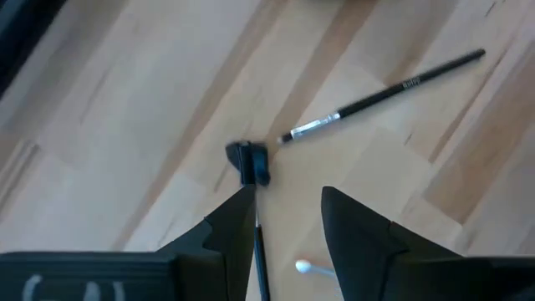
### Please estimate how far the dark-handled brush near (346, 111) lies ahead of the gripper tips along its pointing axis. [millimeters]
61 millimeters in the pointing direction.

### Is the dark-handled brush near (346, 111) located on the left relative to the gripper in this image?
No

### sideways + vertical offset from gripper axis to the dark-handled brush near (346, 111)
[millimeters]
It's 35 millimeters to the right and 24 millimeters up in the gripper's frame.

